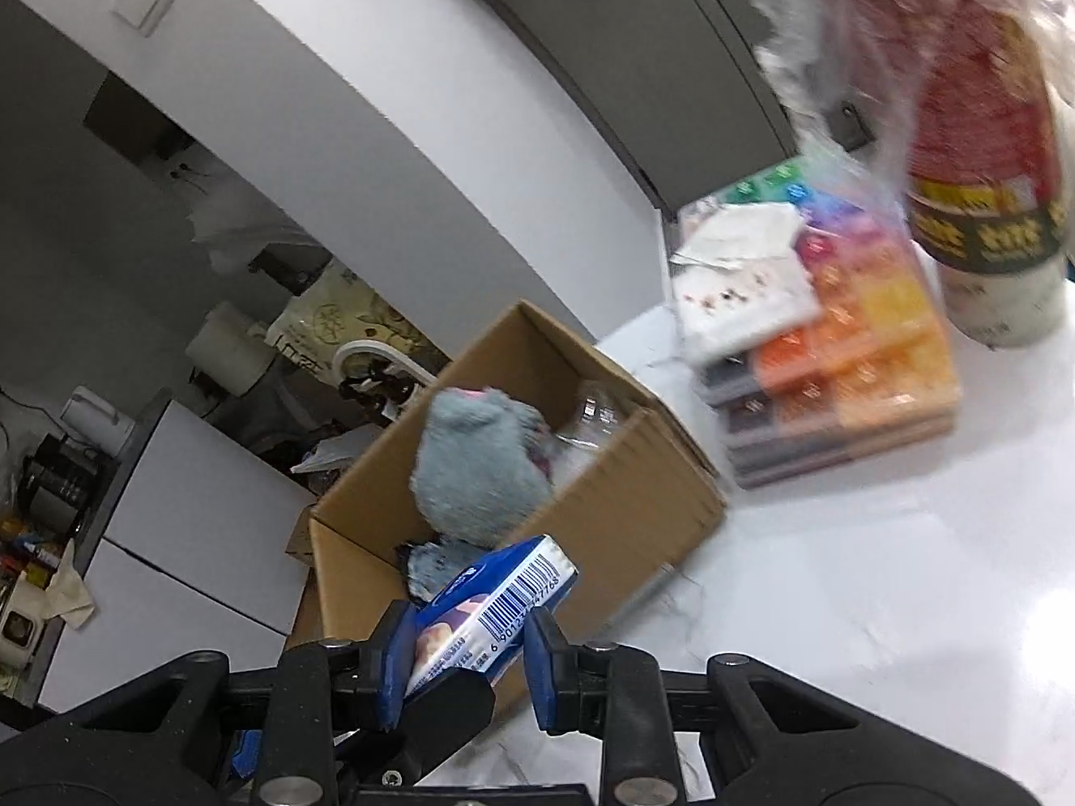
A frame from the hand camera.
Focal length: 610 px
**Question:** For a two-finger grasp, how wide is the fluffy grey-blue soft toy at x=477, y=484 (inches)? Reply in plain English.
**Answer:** About 3.1 inches across.

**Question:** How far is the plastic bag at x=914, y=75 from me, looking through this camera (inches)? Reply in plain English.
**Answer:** 5.3 inches.

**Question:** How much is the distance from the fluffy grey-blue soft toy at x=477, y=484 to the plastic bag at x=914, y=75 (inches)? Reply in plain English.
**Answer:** 11.5 inches or so.

